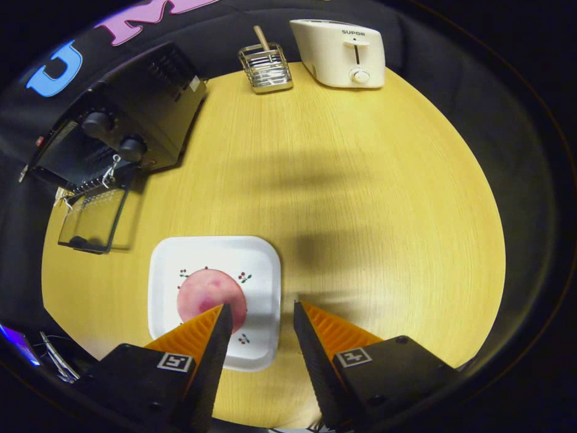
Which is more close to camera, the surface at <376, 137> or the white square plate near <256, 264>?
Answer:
The white square plate near <256, 264>.
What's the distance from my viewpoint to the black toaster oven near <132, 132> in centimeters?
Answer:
17 cm.
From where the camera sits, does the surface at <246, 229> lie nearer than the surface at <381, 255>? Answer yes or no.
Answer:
No.
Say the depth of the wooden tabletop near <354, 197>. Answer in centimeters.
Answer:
21 cm.
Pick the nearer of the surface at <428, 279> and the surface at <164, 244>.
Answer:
The surface at <428, 279>.
